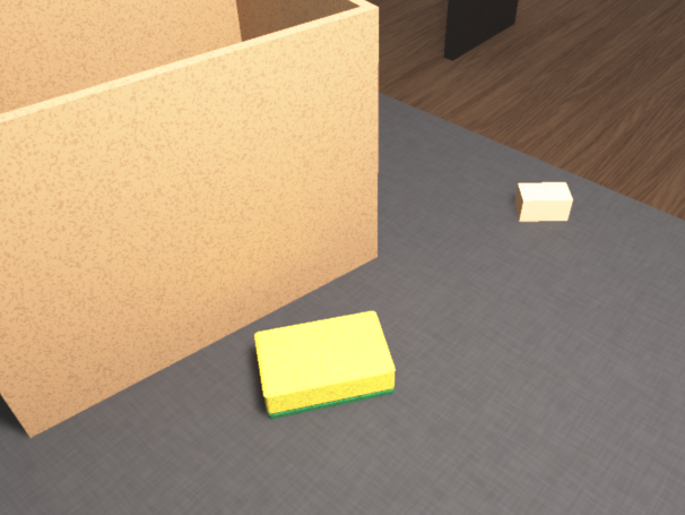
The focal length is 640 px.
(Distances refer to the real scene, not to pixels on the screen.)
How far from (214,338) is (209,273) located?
66 mm

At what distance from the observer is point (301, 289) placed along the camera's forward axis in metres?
0.53

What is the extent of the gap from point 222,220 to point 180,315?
79mm

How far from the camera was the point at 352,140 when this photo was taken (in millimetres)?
476

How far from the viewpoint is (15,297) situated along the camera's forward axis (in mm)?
384

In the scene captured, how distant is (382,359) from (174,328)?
6.02 inches

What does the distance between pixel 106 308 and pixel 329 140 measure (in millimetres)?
188

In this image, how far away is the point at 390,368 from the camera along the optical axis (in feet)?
1.46

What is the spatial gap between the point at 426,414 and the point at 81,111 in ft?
0.95

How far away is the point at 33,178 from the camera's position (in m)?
0.35

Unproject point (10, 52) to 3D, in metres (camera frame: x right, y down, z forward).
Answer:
(-0.244, -0.150, 0.494)

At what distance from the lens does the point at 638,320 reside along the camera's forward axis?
506mm

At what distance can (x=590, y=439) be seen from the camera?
1.407 ft

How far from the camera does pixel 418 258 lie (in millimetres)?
569

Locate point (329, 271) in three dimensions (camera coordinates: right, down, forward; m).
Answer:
(-0.011, 0.011, 0.543)

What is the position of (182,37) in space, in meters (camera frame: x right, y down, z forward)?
(-0.136, -0.187, 0.565)

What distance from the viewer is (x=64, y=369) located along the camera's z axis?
0.43 meters
